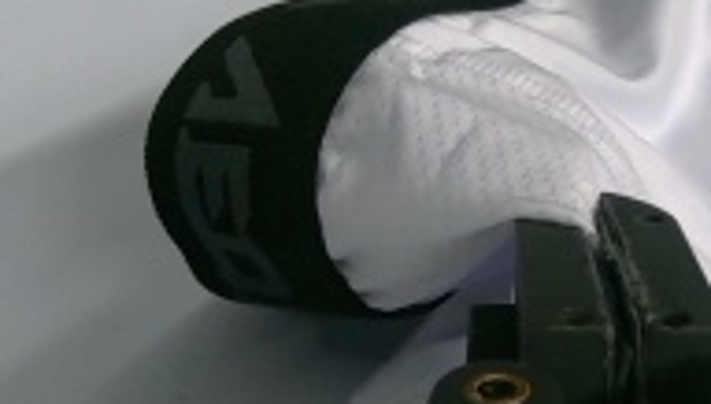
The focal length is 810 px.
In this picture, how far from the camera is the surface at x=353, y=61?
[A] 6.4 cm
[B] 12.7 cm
[B] 12.7 cm
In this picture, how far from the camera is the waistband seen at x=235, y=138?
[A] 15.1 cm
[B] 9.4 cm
[A] 15.1 cm
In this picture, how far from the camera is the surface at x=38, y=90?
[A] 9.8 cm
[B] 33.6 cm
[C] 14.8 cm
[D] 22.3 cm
[D] 22.3 cm
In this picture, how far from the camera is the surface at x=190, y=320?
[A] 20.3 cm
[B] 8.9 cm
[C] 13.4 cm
[A] 20.3 cm
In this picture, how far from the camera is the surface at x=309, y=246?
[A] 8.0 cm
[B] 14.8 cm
[B] 14.8 cm
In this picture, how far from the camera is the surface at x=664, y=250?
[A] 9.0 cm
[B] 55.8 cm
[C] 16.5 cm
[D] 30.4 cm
[A] 9.0 cm
